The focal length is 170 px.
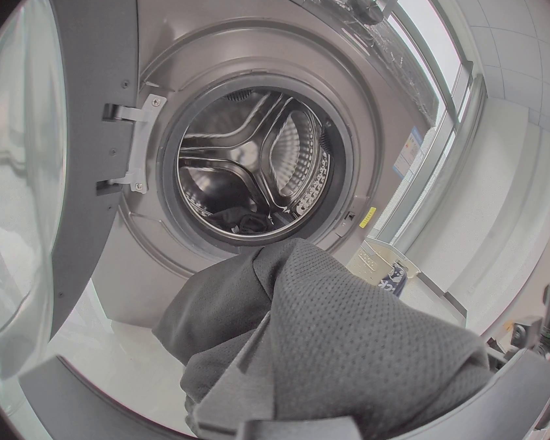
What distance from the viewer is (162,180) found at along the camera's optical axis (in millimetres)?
207

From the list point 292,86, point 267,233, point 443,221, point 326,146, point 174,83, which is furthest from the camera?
point 443,221

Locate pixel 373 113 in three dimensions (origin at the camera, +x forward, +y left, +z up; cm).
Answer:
(23.6, -16.7, 18.5)

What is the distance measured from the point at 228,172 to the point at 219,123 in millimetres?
146

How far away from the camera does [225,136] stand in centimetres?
44.6

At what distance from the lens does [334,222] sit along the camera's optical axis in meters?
0.34

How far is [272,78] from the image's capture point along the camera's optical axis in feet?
0.58

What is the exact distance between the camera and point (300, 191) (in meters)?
0.63

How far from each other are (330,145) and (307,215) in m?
0.17

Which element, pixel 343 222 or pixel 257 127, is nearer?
pixel 343 222

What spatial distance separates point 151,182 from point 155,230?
0.266ft

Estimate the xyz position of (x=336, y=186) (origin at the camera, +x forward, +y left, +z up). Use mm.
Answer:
(318, -119, 66)

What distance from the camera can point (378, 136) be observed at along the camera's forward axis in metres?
0.26

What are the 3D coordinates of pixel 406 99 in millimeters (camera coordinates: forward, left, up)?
(225, -244, 232)

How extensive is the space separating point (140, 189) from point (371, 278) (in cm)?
76.0

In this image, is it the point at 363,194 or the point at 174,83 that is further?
the point at 363,194

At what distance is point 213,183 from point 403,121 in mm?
531

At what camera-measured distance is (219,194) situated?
55.4cm

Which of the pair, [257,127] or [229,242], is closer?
[229,242]

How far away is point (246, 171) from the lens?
1.694ft

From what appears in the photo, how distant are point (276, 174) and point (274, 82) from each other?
1.277 ft

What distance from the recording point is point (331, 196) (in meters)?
0.33

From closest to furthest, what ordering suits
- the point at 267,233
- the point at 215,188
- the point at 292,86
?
the point at 292,86
the point at 267,233
the point at 215,188
